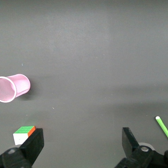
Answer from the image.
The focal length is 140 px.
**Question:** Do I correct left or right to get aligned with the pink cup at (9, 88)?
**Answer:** left

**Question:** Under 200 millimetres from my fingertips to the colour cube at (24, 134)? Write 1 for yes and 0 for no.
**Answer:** 0

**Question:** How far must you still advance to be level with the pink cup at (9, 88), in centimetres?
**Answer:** 33.3

